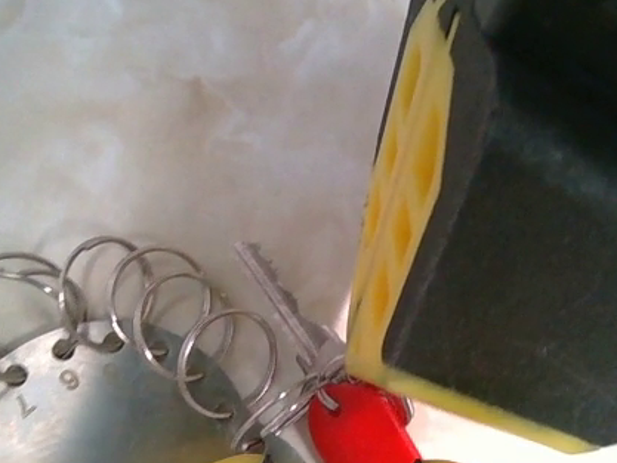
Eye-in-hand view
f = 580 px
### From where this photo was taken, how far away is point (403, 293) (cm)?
Roughly 6.3 centimeters

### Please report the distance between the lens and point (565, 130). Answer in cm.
Roughly 4.7 centimeters

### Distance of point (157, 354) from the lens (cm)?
Roughly 12.5 centimeters

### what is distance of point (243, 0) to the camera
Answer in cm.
Roughly 15.8 centimeters

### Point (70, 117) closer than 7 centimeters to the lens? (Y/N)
N

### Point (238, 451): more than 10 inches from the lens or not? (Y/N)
N

